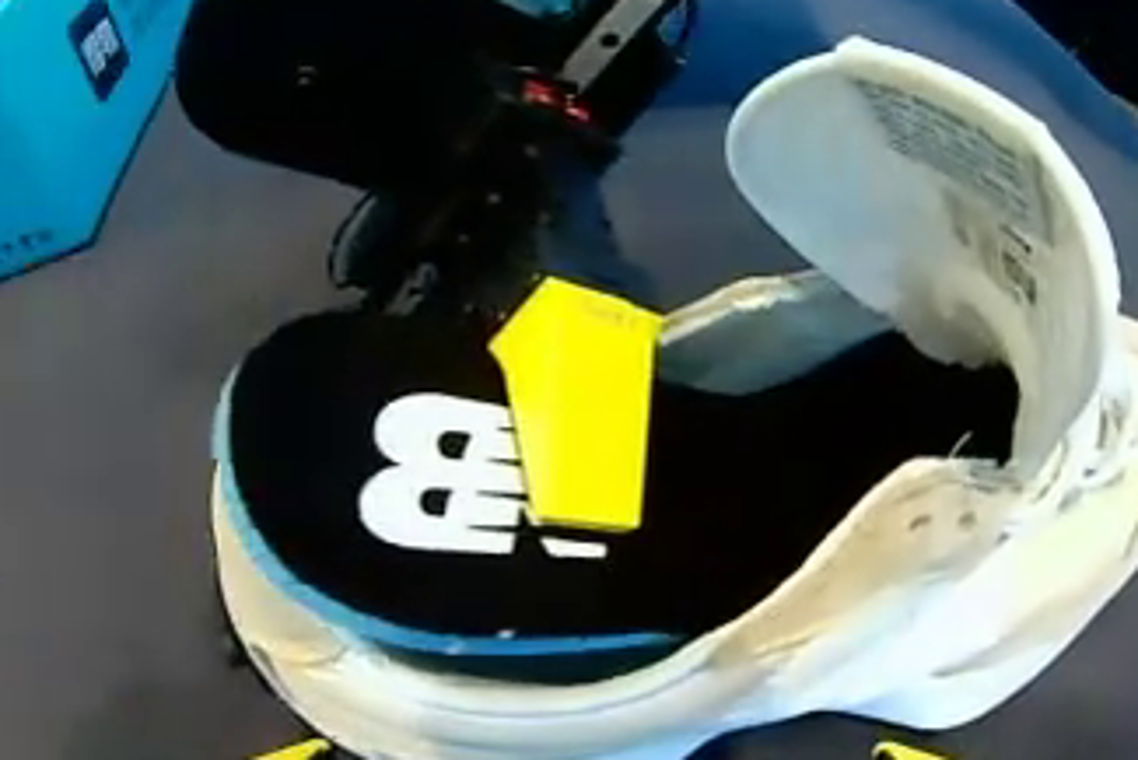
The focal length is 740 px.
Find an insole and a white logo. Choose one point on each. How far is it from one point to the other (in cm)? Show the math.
Insole: at (376, 457), depth ≈ 10.7 cm
White logo: at (439, 502), depth ≈ 10.9 cm
Offset in the image plane ≈ 1.2 cm
Depth offset = 10.9 - 10.7 = 0.2 cm
Distance = √(offset in the image plane² + depth offset²) = √(1.2² + 0.2²) = 1.2 cm
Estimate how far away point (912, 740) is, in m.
0.193
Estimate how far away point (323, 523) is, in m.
0.098
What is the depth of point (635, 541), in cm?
12.7
